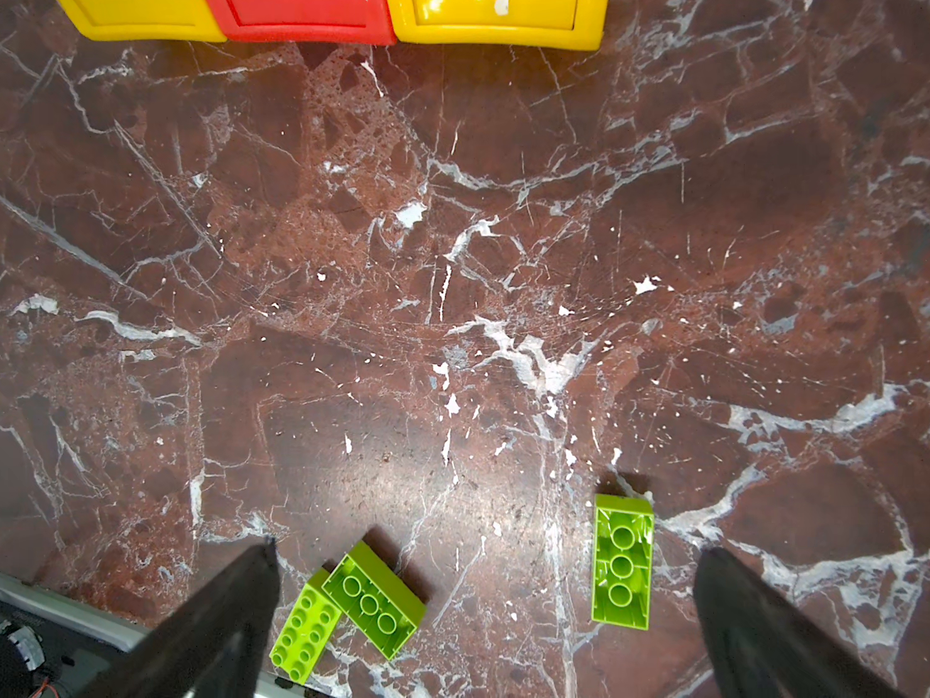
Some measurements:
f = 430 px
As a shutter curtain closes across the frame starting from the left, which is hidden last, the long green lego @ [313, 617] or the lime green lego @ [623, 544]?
the lime green lego
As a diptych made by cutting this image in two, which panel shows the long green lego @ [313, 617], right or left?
left
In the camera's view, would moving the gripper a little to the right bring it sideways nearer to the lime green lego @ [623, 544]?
yes
